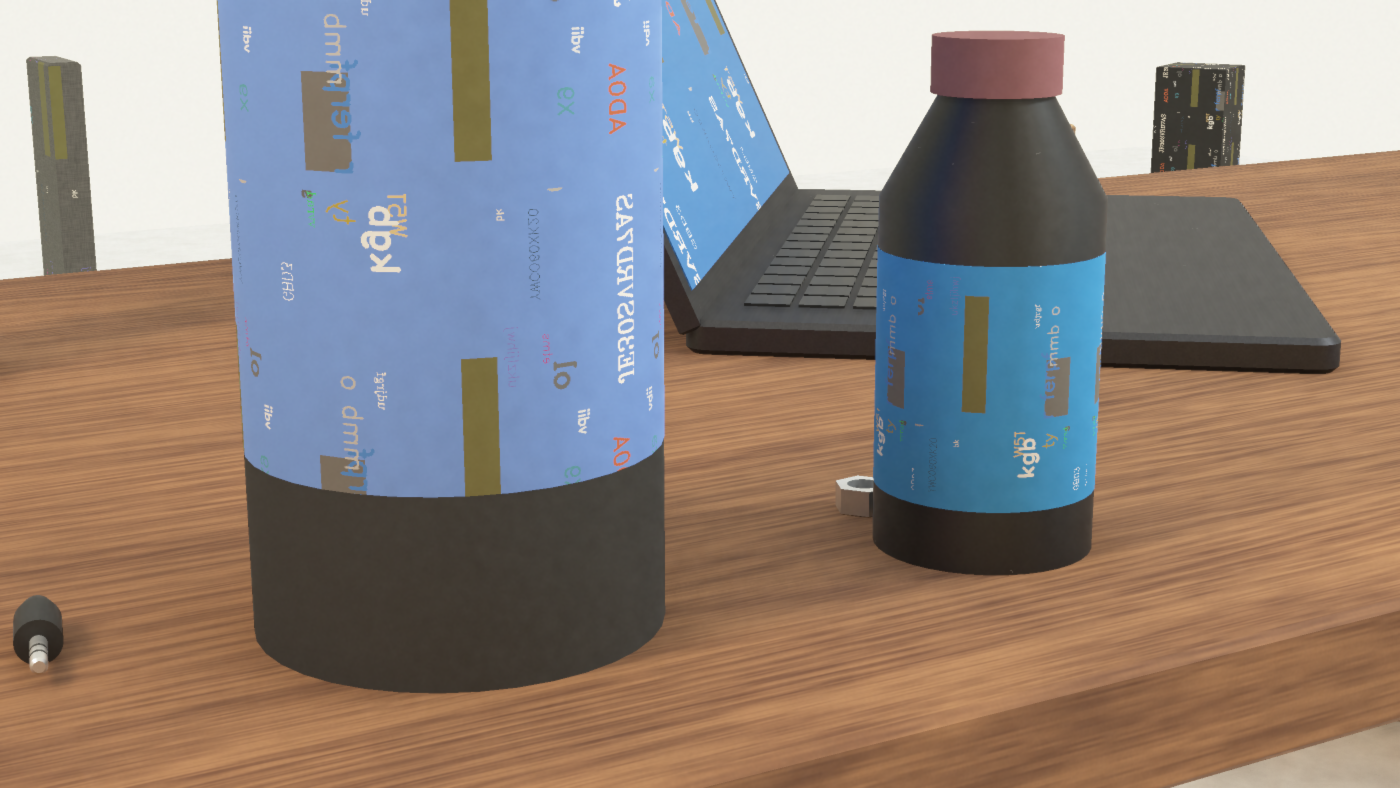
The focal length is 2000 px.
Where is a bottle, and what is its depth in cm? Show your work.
Pixel: (989, 319)
Edge pixels: (979, 574), (999, 31)
Apparent size = √((999 − 979)² + (574 − 31)²) = 543 px
Real size ≈ 12.2 cm
Depth = focal length × real size / apparent size = 2000 × 12.2 / 543 = 44.9 cm
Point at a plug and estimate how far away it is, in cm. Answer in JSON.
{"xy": [37, 632], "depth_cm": 40.4}
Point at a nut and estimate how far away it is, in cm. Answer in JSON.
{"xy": [855, 496], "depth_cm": 50.0}
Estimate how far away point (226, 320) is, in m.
0.735
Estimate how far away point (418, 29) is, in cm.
36.0
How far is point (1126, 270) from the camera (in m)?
0.763
